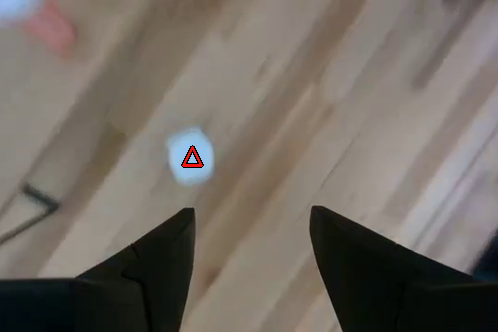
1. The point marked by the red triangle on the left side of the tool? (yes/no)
Yes
